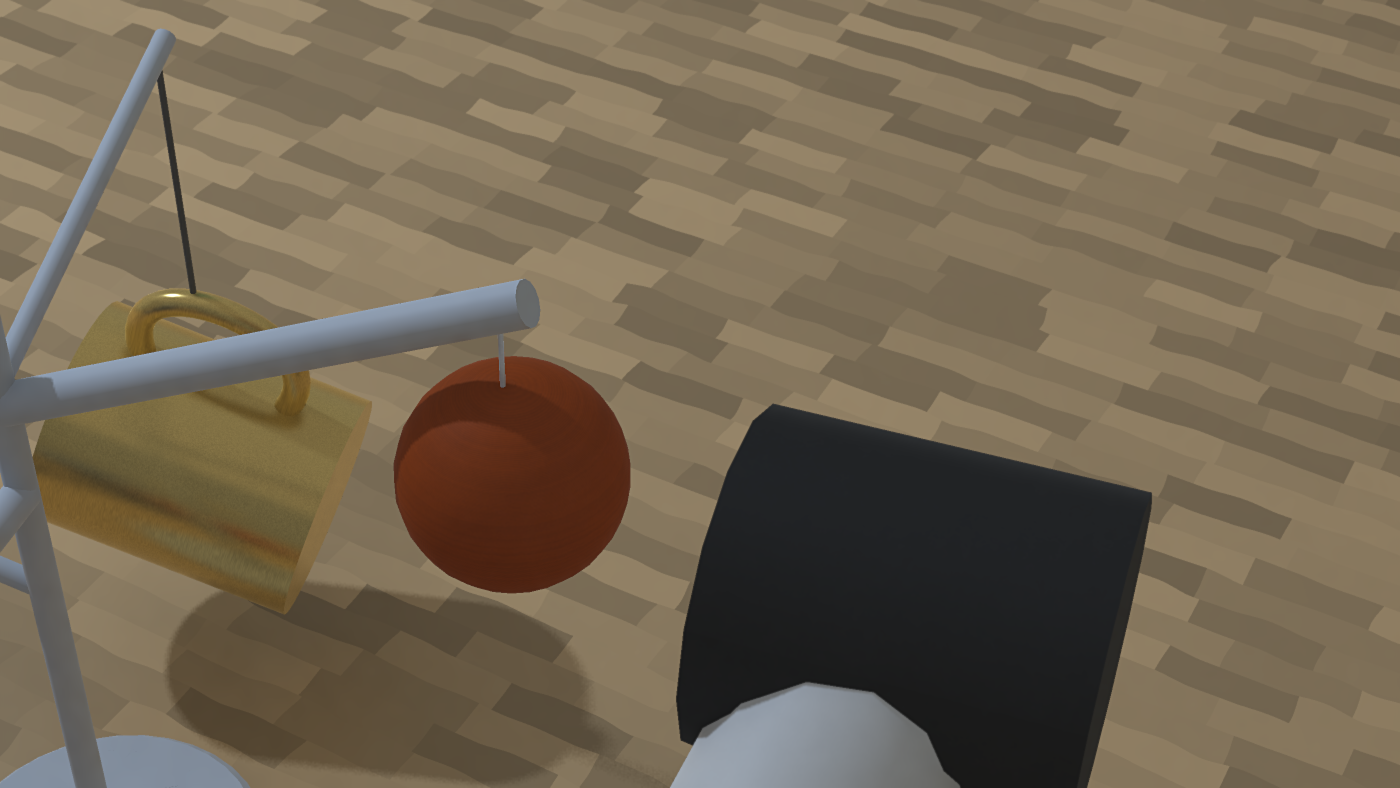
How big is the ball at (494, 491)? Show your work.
Real span ≈ 6.5 cm
Edges: (428, 558), (595, 391)
Apparent span = sqrt((595 - 428)^2 + (558 - 391)^2) = 236 px
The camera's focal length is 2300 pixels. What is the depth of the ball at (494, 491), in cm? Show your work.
Depth = focal length * real span / apparent span = 2300 * 6.5 / 236 = 63.3 cm
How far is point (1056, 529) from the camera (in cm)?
38.9
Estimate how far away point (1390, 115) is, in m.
1.211
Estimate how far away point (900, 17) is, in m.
1.277
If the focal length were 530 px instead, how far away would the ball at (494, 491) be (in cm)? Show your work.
Depth = focal length * real span / apparent span = 530 * 6.5 / 236 = 14.6 cm
